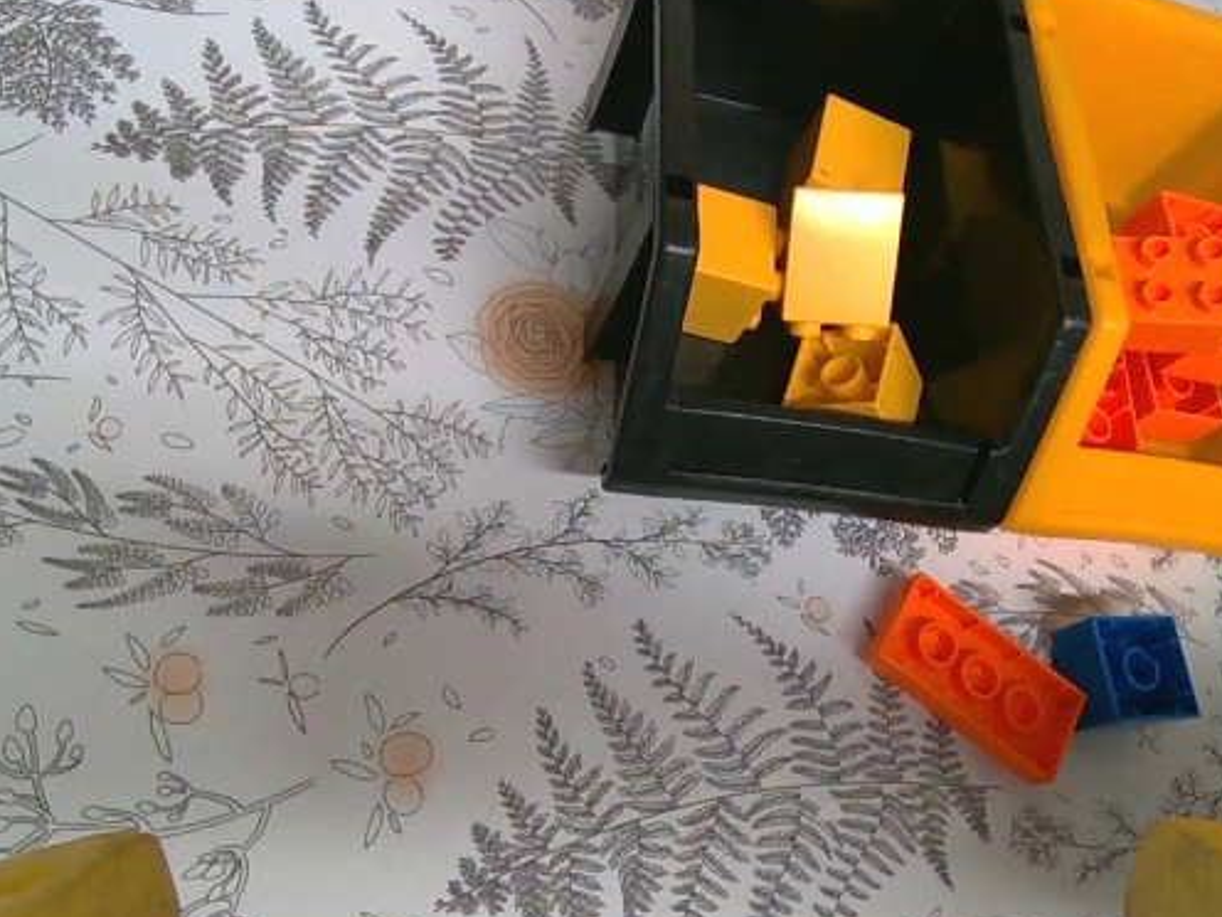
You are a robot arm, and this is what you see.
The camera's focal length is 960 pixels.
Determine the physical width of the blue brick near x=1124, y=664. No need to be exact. About 4 cm.
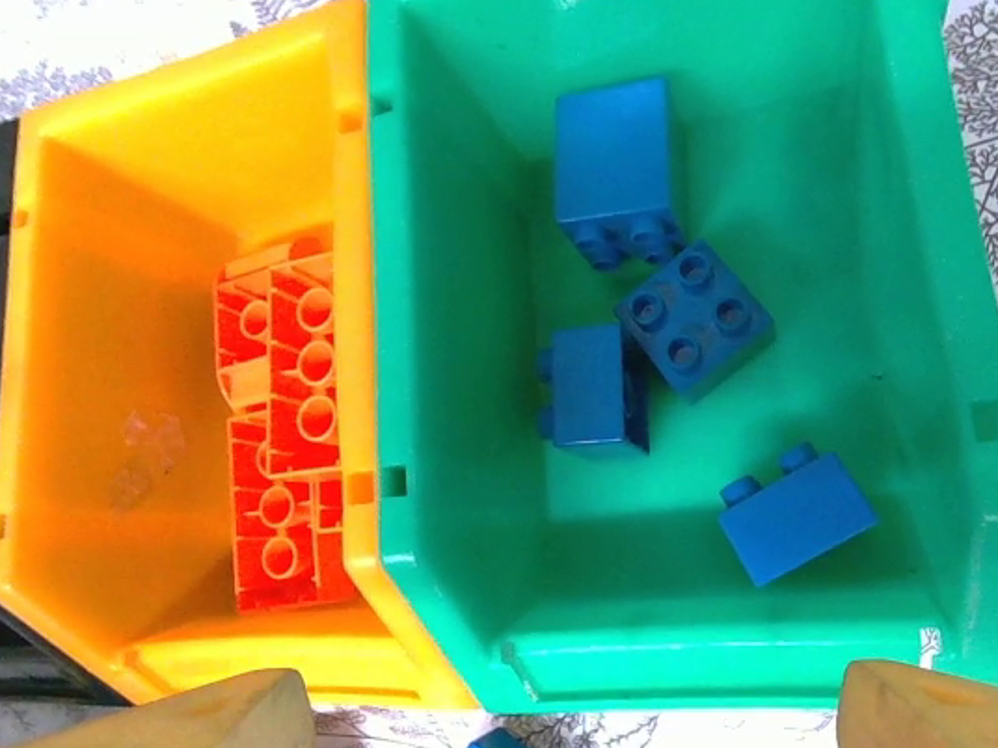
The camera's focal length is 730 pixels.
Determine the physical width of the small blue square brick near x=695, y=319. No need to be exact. About 3 cm.
